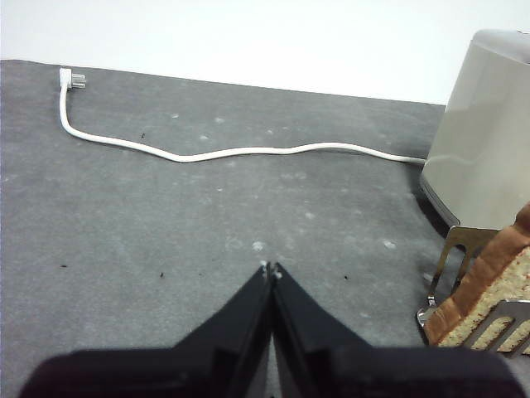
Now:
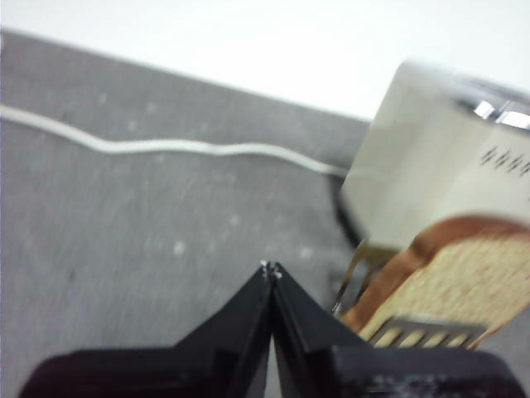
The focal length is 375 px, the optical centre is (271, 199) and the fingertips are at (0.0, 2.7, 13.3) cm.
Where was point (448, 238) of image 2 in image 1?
out of view
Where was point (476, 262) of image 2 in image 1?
out of view
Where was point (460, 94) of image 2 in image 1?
out of view
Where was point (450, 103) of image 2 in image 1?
out of view
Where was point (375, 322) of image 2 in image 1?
[479, 311]
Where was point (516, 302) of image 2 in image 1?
out of view
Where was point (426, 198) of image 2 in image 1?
[521, 173]
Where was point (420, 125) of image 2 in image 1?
[504, 99]
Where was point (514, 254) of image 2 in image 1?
out of view
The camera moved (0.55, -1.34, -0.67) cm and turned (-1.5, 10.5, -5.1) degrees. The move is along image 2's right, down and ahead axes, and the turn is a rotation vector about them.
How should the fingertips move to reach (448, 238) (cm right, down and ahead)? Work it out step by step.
Match in image 1: out of view, so can't triangulate
Depth by eye ~ 20.3 cm
Right of the camera = (x - centre x) * depth / focal length = (448 - 271) * 20.3 / 375 = 9.6 cm
Down from the camera = (y - centre y) * depth / focal length = (238 - 199) * 20.3 / 375 = 2.1 cm
From the fingertips = (right, down, depth) - fingertips = (9.6, 2.1, 20.3) - (0.0, 2.7, 13.3) = (9.6, -0.6, 7.0) cm
Between the fingers? no
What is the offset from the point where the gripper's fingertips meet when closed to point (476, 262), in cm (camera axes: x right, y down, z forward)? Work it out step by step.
Match in image 1: out of view, so can't triangulate
Depth by eye ~ 21.4 cm
Right of the camera = (x - centre x) * depth / focal length = (476 - 271) * 21.4 / 375 = 11.7 cm
Down from the camera = (y - centre y) * depth / focal length = (262 - 199) * 21.4 / 375 = 3.6 cm
From the fingertips = (right, down, depth) - fingertips = (11.7, 3.6, 21.4) - (0.0, 2.7, 13.3) = (11.7, 0.9, 8.1) cm
Between the fingers? no
